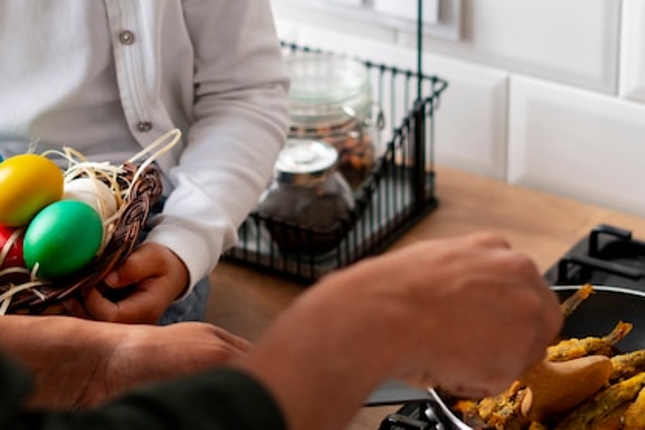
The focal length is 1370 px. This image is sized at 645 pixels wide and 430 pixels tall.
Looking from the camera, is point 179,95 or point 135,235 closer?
point 135,235

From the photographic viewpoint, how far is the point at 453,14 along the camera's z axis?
5.10ft

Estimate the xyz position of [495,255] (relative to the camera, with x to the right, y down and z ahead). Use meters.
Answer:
(0.09, 0.02, 0.71)

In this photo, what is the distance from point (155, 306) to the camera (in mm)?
1129

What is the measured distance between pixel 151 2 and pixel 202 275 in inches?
9.5

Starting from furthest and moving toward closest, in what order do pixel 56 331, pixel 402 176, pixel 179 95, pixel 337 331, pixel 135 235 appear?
1. pixel 402 176
2. pixel 179 95
3. pixel 135 235
4. pixel 56 331
5. pixel 337 331

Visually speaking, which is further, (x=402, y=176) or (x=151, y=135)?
(x=402, y=176)

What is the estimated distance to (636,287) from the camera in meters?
1.31

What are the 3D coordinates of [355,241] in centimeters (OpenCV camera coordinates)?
(3, 3, 143)

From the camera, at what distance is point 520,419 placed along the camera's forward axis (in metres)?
1.00

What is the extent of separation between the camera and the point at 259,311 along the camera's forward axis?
1374 millimetres

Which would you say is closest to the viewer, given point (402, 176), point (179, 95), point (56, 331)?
point (56, 331)

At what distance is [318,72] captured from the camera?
157 centimetres

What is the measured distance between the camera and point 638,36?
4.72ft

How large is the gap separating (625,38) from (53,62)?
61 centimetres

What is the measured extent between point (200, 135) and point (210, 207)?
0.10 metres

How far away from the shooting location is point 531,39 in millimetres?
1517

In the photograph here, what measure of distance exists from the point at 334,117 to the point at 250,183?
0.80ft

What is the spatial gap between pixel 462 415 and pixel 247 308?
16.8 inches

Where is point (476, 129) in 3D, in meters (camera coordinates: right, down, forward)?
(0.18, -0.10, 1.61)

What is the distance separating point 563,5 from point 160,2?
0.49 m

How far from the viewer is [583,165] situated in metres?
1.55

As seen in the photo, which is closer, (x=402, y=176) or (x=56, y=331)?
(x=56, y=331)
